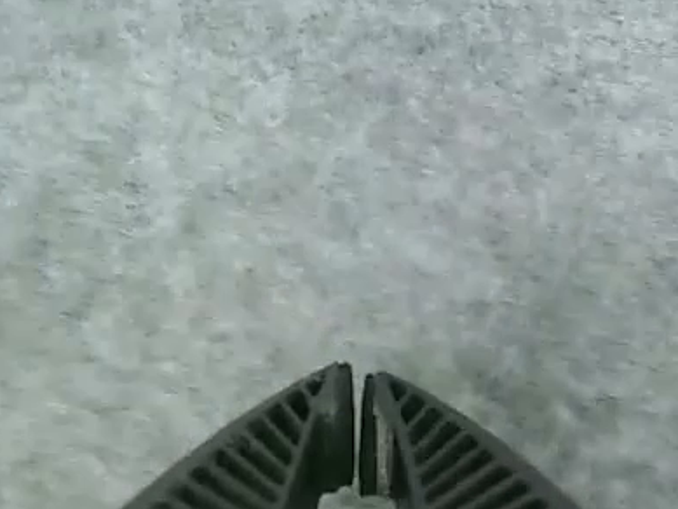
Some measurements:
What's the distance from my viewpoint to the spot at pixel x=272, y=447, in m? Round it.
0.11
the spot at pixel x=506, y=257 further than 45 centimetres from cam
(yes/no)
no
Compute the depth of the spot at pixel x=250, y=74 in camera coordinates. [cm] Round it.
22
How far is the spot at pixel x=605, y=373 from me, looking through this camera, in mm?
187
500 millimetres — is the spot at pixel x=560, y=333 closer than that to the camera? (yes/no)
yes
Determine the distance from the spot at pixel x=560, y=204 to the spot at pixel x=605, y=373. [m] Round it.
0.05
